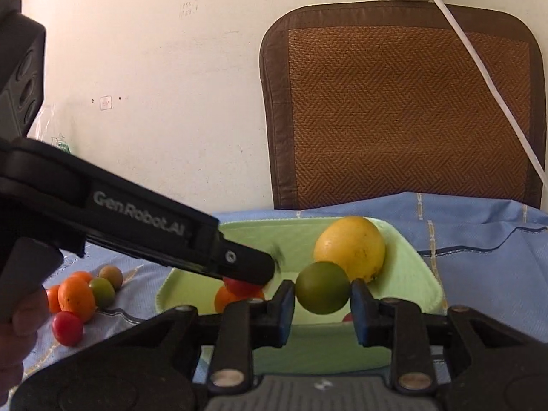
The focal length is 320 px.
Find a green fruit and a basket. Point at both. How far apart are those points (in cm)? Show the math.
Green fruit: at (322, 287), depth: about 13.8 cm
Basket: at (413, 262), depth: about 21.9 cm
Difference across the image: about 6.5 cm
Depth difference = 21.9 - 13.8 = 8.1 cm
Straight-line distance = sqrt(difference across the image^2 + depth difference^2) = sqrt(6.5^2 + 8.1^2) = 10.4 cm
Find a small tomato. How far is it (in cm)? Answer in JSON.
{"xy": [65, 328], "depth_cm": 17.2}
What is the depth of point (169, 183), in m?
0.473
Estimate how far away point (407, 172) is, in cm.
39.2
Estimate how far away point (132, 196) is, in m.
0.089
